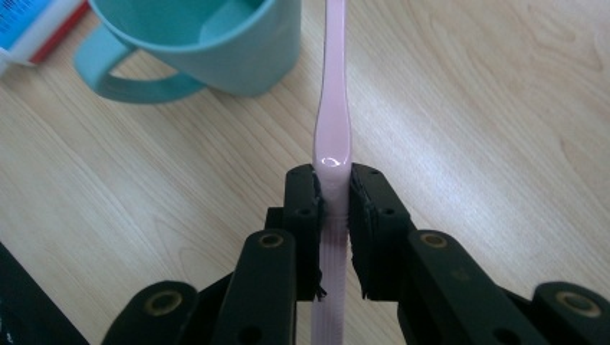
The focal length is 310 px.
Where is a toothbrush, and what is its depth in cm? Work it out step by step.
Location: (333, 127)
Edges: (315, 172), (349, 172)
Size in the image = 349 - 315 = 34 px
Physical size ~ 1.1 cm
Distance = focal length * physical size / size in the image = 310 * 1.1 / 34 = 10.0 cm
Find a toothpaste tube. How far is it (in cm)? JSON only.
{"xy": [36, 20], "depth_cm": 20.4}
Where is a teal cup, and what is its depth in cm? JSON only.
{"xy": [228, 40], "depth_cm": 11.5}
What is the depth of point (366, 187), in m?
0.09
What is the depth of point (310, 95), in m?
0.21
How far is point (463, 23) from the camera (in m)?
0.21
